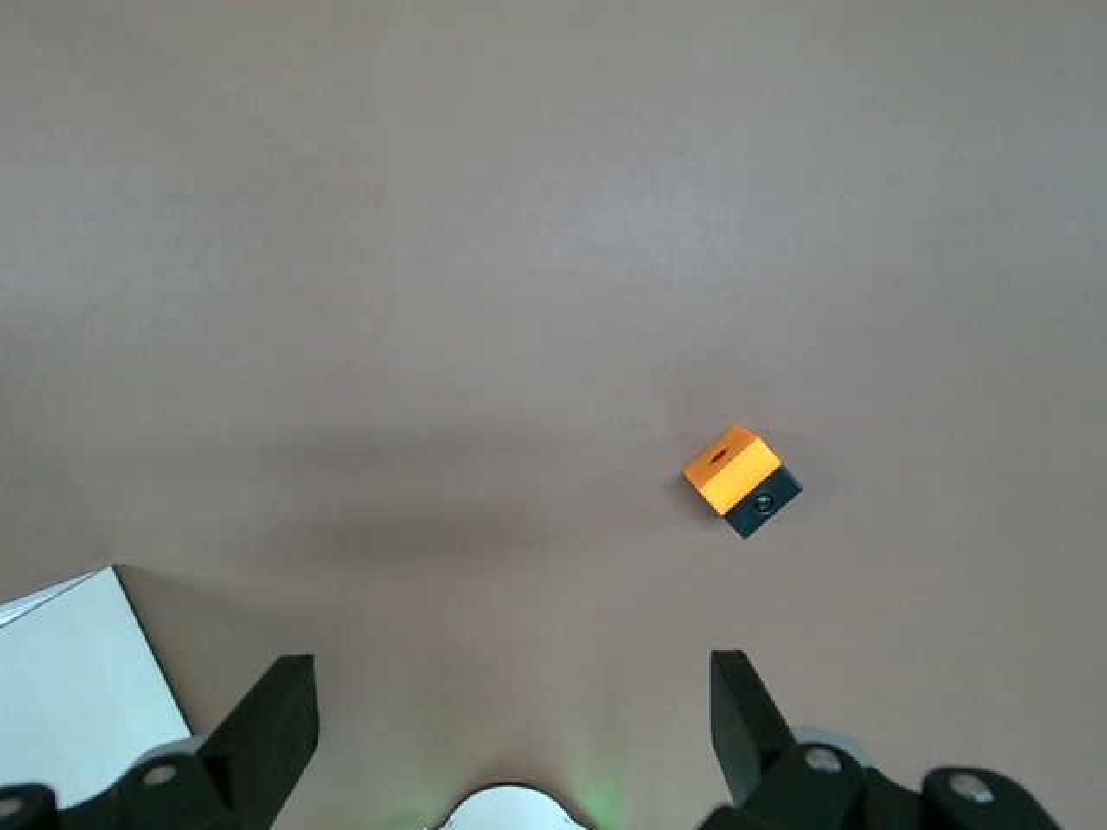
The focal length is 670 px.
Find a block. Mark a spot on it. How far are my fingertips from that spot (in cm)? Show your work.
Where the fingertips would meet: at (513, 661), depth ≈ 16.4 cm
Block: at (739, 476), depth ≈ 59.2 cm
Ahead = object depth - fingertip depth = 59.2 - 16.4 = 42.8 cm
Right of the fingertips ≈ 17.2 cm
Down from the fingertips ≈ -0.8 cm
Total distance = √(ahead² + right² + down²) = √(42.8² + 17.2² + (-0.8)²) = 46.1 cm
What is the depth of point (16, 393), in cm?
64.6
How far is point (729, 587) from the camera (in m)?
0.688
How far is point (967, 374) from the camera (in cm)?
65.5
